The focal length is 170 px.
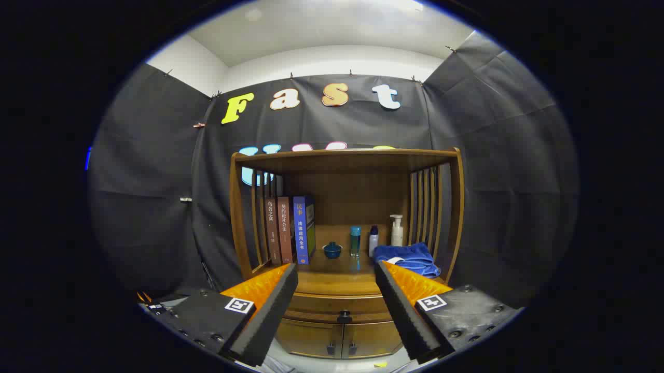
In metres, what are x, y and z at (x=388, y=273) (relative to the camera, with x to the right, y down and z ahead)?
(0.040, 0.070, 0.112)

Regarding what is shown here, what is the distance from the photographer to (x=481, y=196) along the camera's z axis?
0.68m

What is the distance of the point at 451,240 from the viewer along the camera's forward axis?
1.083ft

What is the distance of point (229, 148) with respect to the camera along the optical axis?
1023mm

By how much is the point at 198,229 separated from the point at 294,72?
1.65 meters

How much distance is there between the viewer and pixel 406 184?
66.6 cm

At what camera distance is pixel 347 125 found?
3.220ft

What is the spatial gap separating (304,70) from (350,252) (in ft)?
4.98

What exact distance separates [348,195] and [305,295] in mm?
462

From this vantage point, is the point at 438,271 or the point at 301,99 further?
the point at 301,99

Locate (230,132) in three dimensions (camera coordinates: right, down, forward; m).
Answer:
(-0.794, -0.529, 1.025)

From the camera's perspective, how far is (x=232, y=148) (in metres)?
1.02

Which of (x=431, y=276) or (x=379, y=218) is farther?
(x=379, y=218)

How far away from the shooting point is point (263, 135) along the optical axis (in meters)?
1.02

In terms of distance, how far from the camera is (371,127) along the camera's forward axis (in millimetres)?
974

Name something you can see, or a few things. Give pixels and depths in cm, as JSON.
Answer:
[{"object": "pump bottle", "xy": [397, 230], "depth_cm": 57.5}, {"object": "small blue lidded cup", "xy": [332, 250], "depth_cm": 57.0}, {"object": "countertop", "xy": [332, 282], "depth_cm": 40.7}, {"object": "folded blue towel", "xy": [407, 258], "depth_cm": 41.2}]

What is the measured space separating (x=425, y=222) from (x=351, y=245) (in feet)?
0.91

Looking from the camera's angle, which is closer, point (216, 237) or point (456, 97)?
point (456, 97)
